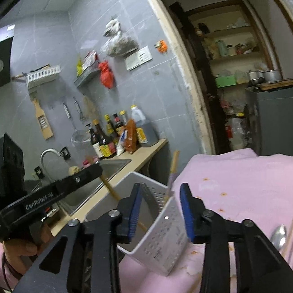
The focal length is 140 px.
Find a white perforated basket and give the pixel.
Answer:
(169, 227)

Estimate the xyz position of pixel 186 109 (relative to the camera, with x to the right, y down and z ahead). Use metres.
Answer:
(0.204, -0.192, 0.681)

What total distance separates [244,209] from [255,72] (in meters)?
1.79

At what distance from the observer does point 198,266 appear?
6.42 inches

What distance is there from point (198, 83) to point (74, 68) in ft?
3.14

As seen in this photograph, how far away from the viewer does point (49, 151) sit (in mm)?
603

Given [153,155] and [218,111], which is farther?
[218,111]

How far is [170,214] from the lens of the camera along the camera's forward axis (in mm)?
181

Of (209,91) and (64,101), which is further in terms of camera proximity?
(209,91)

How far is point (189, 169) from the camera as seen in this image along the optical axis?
0.42 metres

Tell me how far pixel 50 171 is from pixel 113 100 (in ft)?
2.15

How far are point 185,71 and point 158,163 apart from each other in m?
0.63

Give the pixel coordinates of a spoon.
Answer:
(279, 233)

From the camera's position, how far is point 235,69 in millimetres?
1346

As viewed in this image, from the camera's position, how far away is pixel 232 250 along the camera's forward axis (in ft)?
0.51

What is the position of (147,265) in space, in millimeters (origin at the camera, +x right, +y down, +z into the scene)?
(-3, 166, 140)

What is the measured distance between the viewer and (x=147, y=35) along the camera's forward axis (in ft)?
1.86

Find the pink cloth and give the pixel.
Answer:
[259, 180]

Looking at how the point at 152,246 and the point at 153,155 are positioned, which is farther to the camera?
the point at 153,155

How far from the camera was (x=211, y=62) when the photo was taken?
148.1 cm
